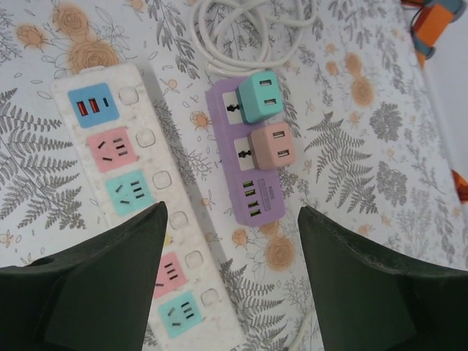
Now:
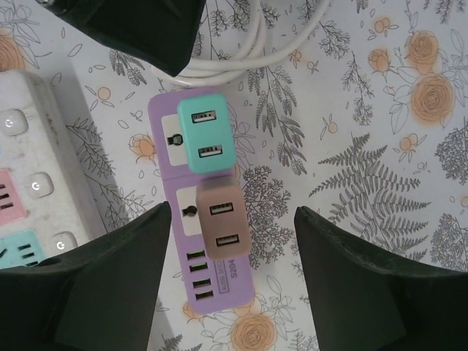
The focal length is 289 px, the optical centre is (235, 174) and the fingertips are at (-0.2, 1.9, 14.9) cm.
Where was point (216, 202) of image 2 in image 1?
[276, 130]
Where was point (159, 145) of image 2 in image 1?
[220, 112]
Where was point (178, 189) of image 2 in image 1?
[235, 139]
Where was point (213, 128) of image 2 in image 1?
[271, 89]
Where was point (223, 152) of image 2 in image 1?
[276, 102]
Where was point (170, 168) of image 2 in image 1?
[229, 126]
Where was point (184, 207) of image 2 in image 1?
[239, 151]
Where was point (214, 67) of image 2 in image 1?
[249, 65]
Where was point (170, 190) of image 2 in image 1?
[229, 141]
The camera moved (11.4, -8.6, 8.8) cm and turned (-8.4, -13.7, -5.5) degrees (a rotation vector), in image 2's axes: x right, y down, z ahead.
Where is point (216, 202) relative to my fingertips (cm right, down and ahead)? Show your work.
In image 1: (276, 130)
Lens distortion: small
With the camera's turn undone = (276, 130) rotated by (8.4, 13.7, 5.5) degrees = (360, 89)
Shift in x = 360 - 216 = 144 px
Pixels from centre = 360 - 235 = 125 px
Depth = (focal length * move right - pixels from centre * move ahead) / shift = (289 * 11.4 - 125 * 8.8) / 144 = (3294.6 - 1100) / 144 = 2194.6 / 144 = 15.2 cm
Right of the camera = (x - centre x) * depth / focal length = (216 - 235) * 15.2 / 289 = -1.0 cm
Down from the camera = (y - centre y) * depth / focal length = (202 - 174) * 15.2 / 289 = 1.5 cm
From the fingertips = (right, down, depth) - fingertips = (-1.0, 1.5, 15.2) - (-0.2, 1.9, 14.9) = (-0.8, -0.4, 0.3) cm
Is that point where the fingertips would close? maybe
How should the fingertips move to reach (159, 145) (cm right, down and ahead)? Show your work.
In image 1: (220, 112)
Lens distortion: small
With the camera's turn undone = (220, 112) rotated by (8.4, 13.7, 5.5) degrees = (299, 66)
Shift in x = 299 - 159 = 140 px
Pixels from centre = 299 - 235 = 64 px
Depth = (focal length * move right - pixels from centre * move ahead) / shift = (289 * 11.4 - 64 * 8.8) / 140 = (3294.6 - 563.2) / 140 = 2731.4 / 140 = 19.5 cm
Right of the camera = (x - centre x) * depth / focal length = (159 - 235) * 19.5 / 289 = -5.1 cm
Down from the camera = (y - centre y) * depth / focal length = (145 - 174) * 19.5 / 289 = -2.0 cm
From the fingertips = (right, down, depth) - fingertips = (-5.1, -2.0, 19.5) - (-0.2, 1.9, 14.9) = (-4.9, -3.9, 4.6) cm
Is that point where the fingertips would close? no
